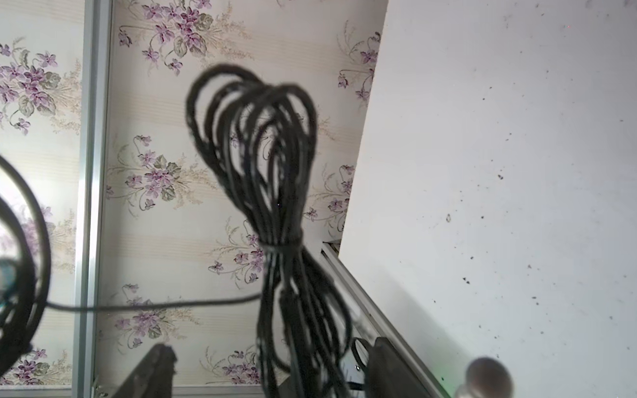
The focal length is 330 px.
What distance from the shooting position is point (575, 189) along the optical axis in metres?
0.235

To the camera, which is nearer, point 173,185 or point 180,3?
point 180,3

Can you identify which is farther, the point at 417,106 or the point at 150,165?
the point at 150,165

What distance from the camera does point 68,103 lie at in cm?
41.4

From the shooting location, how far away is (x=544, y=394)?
0.808 ft

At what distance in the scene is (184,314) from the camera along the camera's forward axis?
0.554 meters

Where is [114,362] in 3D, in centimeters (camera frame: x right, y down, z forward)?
(-35.5, 26.5, 53.6)

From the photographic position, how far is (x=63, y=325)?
495mm

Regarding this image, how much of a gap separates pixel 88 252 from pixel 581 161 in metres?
0.567

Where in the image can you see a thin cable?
(146, 306)

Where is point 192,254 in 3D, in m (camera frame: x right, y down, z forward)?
(-0.213, 0.088, 0.532)

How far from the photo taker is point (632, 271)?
0.209 m

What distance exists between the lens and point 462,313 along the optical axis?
309mm

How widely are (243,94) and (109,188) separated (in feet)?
1.586

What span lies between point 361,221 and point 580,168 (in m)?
0.267

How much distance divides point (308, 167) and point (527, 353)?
0.239 metres

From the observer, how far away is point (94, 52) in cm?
38.2

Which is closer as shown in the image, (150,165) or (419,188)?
(419,188)
